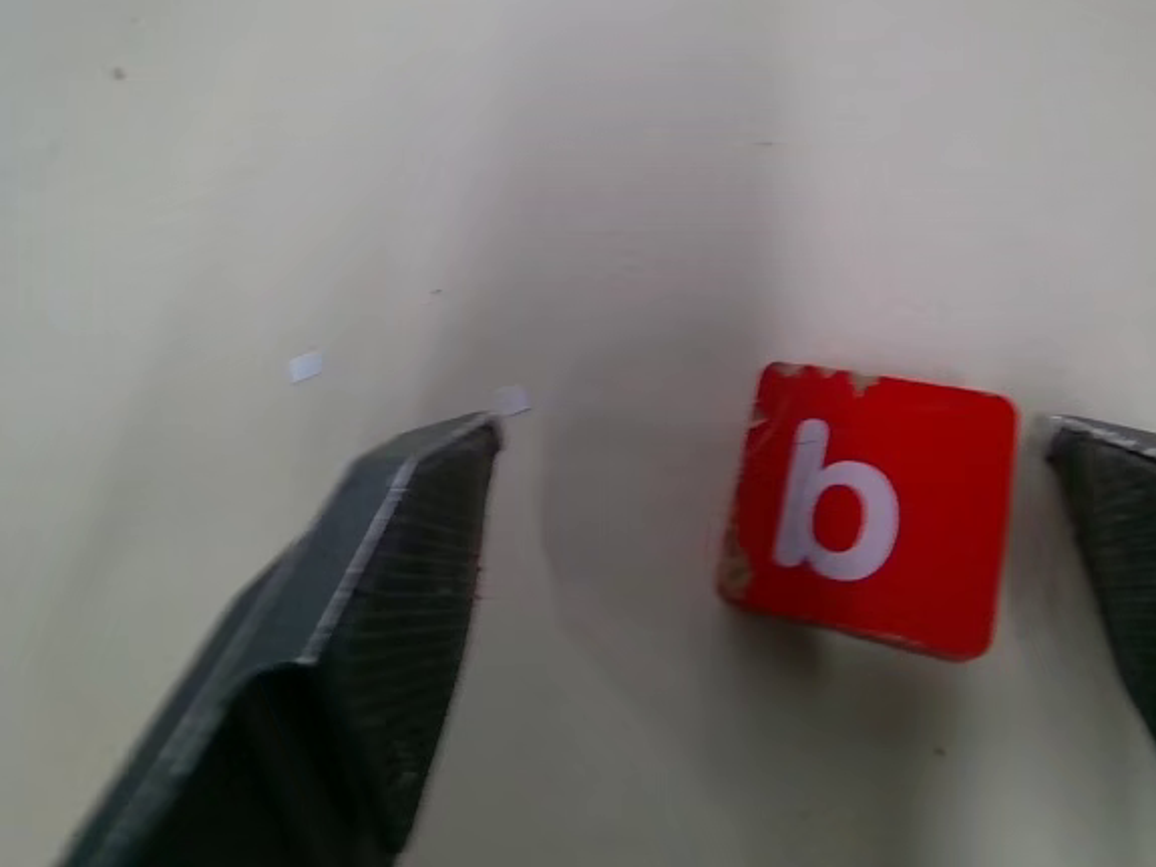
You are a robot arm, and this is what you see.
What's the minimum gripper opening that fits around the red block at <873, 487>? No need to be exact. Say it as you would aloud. thirty millimetres
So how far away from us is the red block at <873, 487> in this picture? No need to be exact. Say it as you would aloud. ninety-two millimetres
